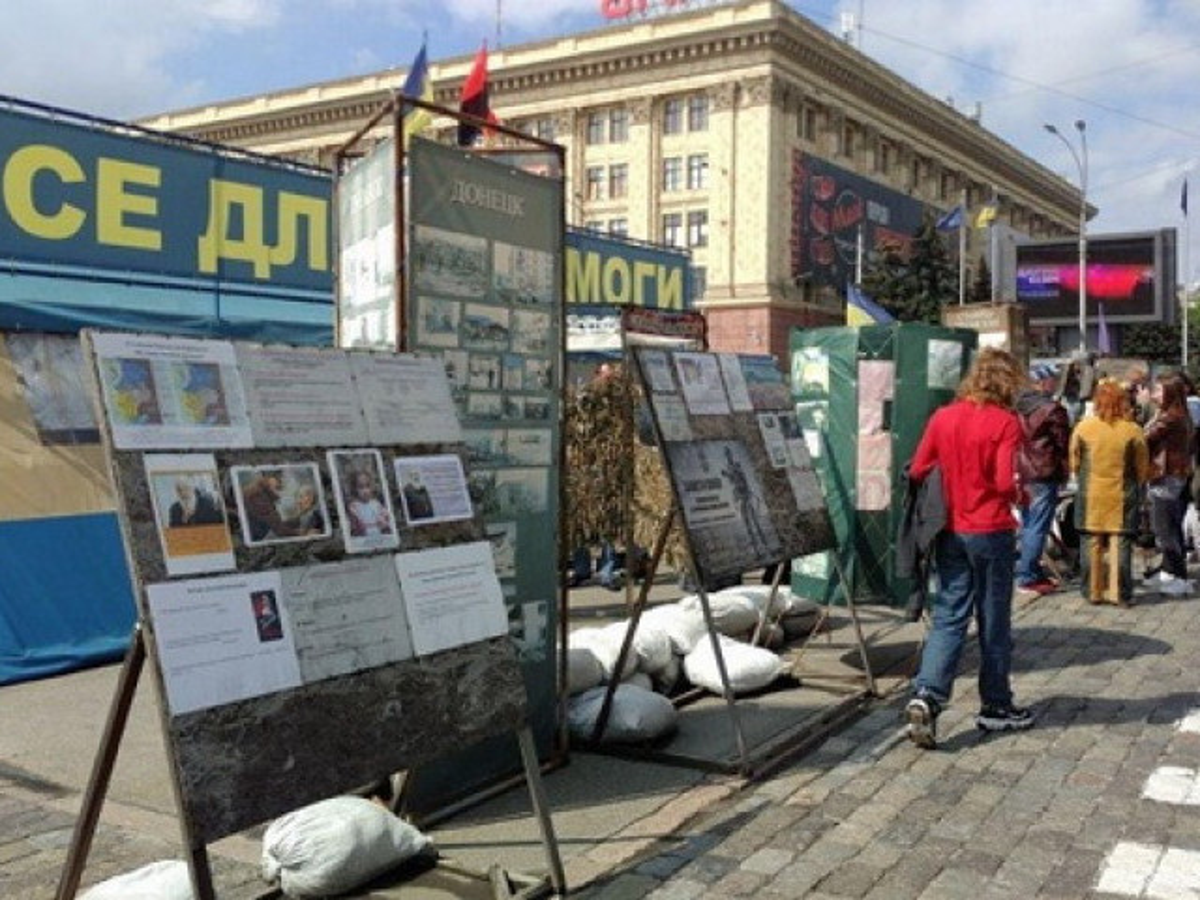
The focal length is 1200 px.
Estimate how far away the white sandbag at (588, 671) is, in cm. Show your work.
Edge pixels: (574, 646), (574, 695)
Actual size ≈ 25.2 cm
Size in pixels = 695 − 646 = 49 px
Distance = focal length × actual size / size in pixels = 1200 × 25.2 / 49 = 617.1 cm
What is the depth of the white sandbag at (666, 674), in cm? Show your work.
Edge pixels: (653, 684), (682, 663)
Actual size ≈ 20.8 cm
Size in pixels = √((682 − 653)² + (684 − 663)²) = 36 px
Distance = focal length × actual size / size in pixels = 1200 × 20.8 / 36 = 693.3 cm
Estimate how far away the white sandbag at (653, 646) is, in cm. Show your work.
Edge pixels: (644, 613), (660, 671)
Actual size ≈ 34.5 cm
Size in pixels = √((660 − 644)² + (671 − 613)²) = 60 px
Distance = focal length × actual size / size in pixels = 1200 × 34.5 / 60 = 690.0 cm
